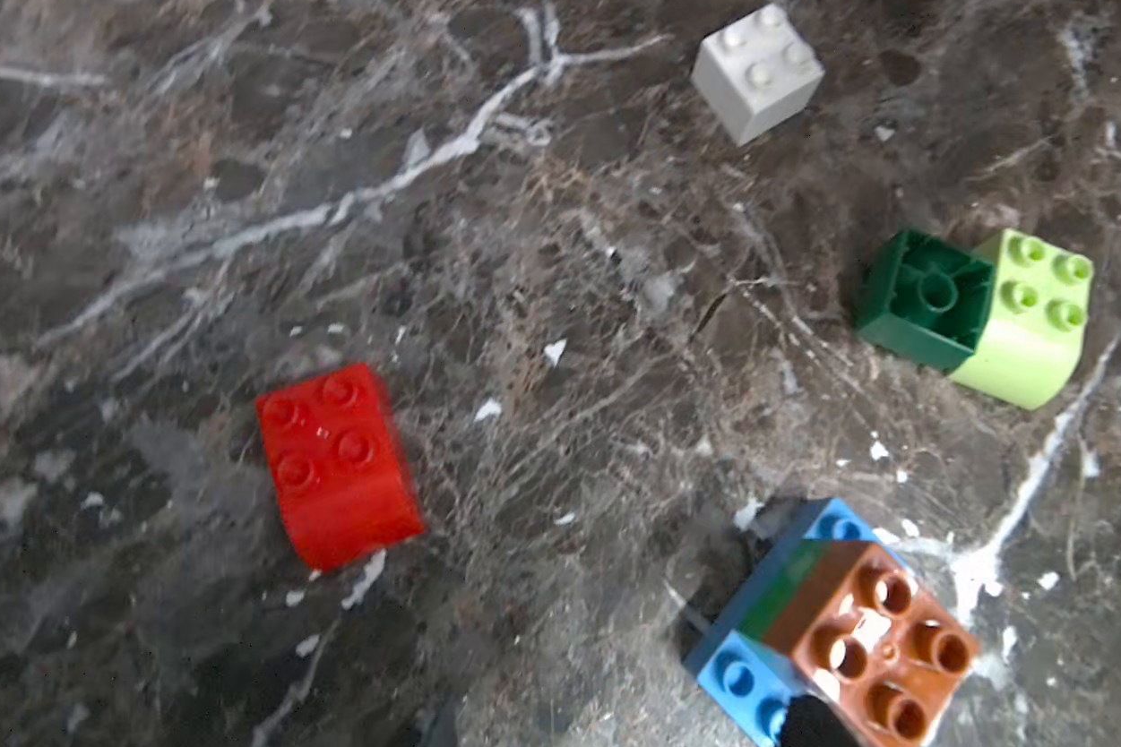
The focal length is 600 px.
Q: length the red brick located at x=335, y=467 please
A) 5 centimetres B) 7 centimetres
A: A)
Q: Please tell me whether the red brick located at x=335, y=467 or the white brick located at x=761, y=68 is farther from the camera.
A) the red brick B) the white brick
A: B)
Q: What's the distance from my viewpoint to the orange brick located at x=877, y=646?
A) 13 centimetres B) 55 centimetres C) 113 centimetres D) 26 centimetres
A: A)
